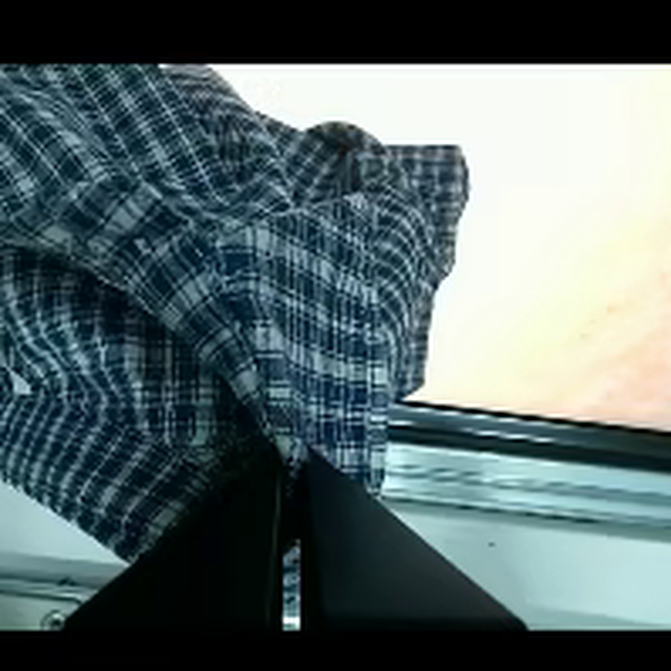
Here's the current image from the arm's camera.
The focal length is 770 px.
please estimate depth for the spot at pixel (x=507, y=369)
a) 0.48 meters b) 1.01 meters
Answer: a)
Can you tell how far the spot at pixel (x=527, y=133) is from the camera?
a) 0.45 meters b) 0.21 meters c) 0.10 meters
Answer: a)
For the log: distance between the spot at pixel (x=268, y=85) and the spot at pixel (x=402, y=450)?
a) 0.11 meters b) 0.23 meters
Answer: b)
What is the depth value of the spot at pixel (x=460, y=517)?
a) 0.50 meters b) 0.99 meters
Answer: a)
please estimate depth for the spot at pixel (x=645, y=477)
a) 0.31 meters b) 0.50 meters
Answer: b)
